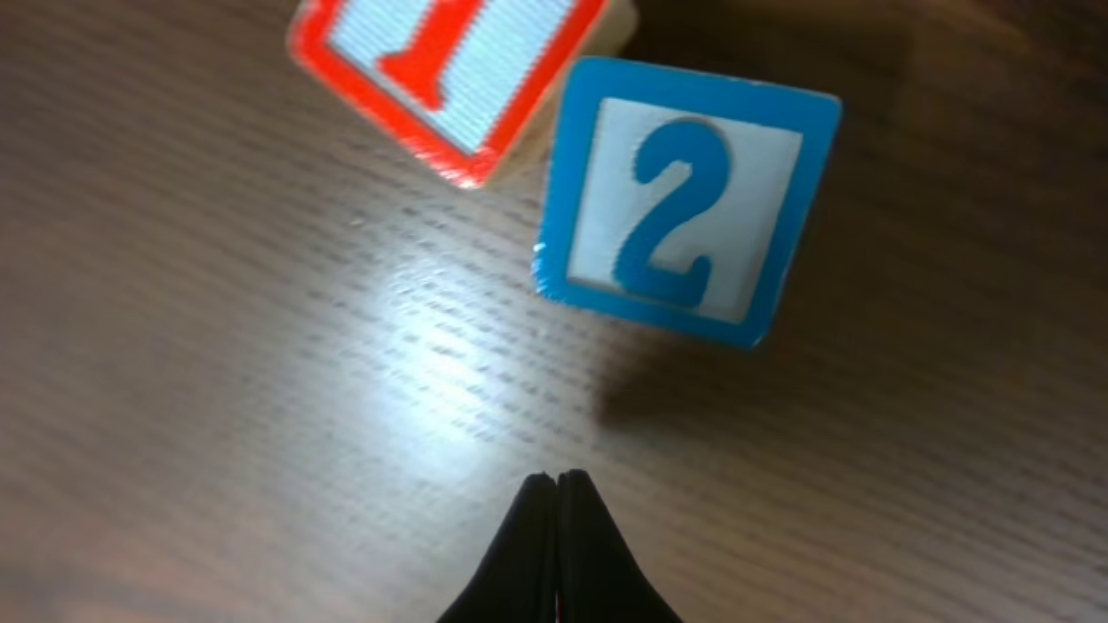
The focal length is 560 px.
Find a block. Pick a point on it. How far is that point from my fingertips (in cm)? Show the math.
Where the fingertips would meet: pixel (547, 515), depth ≈ 9.5 cm
Block: pixel (689, 154), depth ≈ 6.2 cm
Ahead = object depth - fingertip depth = 6.2 - 9.5 = -3.3 cm
Right of the fingertips ≈ 1.6 cm
Down from the fingertips ≈ -5.2 cm
Distance = √(ahead² + right² + down²) = √((-3.3)² + 1.6² + (-5.2)²) = 6.4 cm
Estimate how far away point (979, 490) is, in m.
0.099
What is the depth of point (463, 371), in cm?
11.3
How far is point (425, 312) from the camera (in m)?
0.110
